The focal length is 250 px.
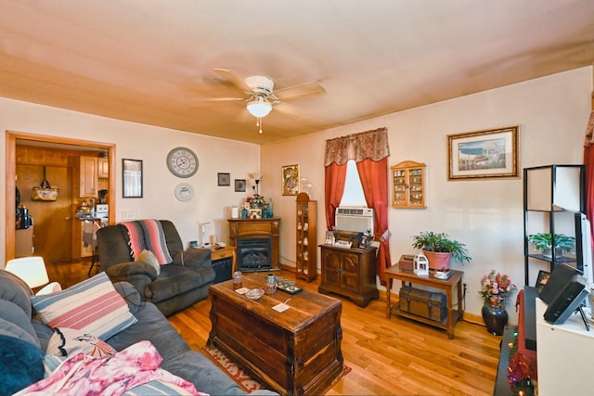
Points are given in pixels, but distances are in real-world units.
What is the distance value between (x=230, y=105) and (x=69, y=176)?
16.0 feet

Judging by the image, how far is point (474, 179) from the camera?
8.57 ft

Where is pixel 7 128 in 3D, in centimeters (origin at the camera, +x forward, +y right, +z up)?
(268, -314, 76)

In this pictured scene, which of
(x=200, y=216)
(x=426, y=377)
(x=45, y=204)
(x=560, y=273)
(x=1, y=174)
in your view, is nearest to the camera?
(x=560, y=273)

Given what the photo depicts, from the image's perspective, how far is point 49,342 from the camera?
3.90ft

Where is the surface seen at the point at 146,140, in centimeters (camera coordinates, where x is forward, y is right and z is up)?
(366, -224, 85)

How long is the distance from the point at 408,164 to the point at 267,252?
2644 mm

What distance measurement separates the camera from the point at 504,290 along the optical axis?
2365 millimetres

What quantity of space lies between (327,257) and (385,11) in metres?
2.70

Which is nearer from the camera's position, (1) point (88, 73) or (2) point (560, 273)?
(2) point (560, 273)

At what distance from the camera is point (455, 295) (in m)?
2.73

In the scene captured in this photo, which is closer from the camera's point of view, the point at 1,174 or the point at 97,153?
the point at 1,174

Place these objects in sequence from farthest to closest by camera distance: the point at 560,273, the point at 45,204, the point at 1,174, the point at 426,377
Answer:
the point at 45,204, the point at 1,174, the point at 426,377, the point at 560,273

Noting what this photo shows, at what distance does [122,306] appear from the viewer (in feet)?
5.71

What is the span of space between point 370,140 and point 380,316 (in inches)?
86.6

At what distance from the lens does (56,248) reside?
5133 mm

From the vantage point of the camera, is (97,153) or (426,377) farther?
(97,153)

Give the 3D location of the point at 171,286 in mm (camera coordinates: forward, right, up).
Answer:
(2670, -1361, -954)

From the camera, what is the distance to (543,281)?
1.94 metres

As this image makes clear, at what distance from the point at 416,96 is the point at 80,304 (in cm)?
338

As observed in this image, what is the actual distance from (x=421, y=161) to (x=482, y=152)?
588 mm

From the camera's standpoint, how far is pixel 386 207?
3.26 metres

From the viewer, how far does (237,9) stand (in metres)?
1.40
